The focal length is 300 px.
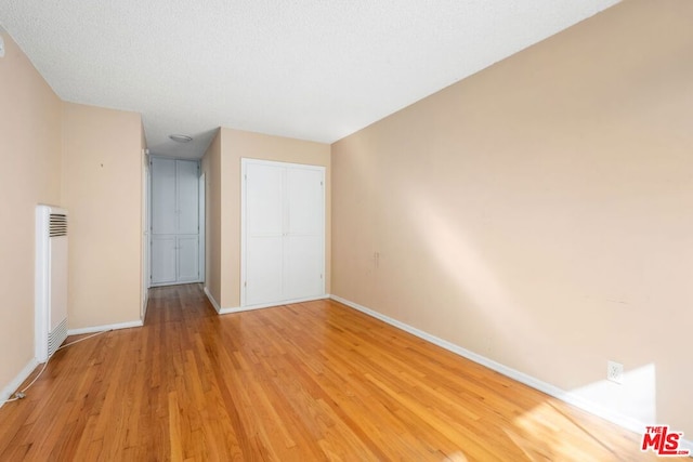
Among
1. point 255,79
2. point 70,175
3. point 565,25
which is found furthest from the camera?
point 70,175

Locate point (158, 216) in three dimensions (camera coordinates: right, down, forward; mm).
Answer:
(-3693, -277, 5887)

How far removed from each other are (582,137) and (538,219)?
23.3 inches

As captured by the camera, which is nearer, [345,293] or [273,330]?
[273,330]

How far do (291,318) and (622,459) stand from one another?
10.3 feet

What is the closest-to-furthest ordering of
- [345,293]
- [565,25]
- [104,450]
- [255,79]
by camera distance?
[104,450] → [565,25] → [255,79] → [345,293]

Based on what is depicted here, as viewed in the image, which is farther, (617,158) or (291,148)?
(291,148)

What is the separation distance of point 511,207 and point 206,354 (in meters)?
2.97

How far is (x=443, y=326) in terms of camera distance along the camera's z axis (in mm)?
2949

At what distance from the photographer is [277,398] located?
207 centimetres

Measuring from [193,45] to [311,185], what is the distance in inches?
106

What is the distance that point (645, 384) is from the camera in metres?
1.71

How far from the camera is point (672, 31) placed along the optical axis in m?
1.62

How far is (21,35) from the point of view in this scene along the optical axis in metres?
2.09

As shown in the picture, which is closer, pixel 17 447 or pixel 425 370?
pixel 17 447

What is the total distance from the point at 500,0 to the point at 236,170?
3.45 meters

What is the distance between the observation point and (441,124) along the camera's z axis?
2986mm

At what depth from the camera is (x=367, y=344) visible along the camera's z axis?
303cm

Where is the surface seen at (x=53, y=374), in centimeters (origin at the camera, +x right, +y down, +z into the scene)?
(-234, 115, 239)

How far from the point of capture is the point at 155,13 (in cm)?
188

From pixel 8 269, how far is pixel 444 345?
3.52m

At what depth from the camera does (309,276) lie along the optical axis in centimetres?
478

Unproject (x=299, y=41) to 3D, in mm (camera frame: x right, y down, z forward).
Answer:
(-342, -1376, 2174)
